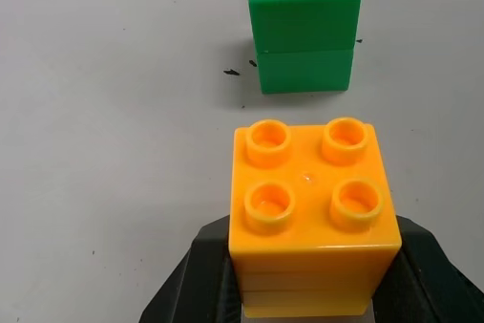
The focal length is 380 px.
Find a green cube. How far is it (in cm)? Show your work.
Position in the image: (301, 12)
Edge pixels: (250, 14), (358, 14)
Size in the image = 358 - 250 = 108 px
True size ≈ 3.0 cm
Distance = focal length × true size / size in the image = 380 × 3.0 / 108 = 10.6 cm
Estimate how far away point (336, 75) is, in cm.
12.4
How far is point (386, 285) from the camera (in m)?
0.08
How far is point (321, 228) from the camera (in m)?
0.07
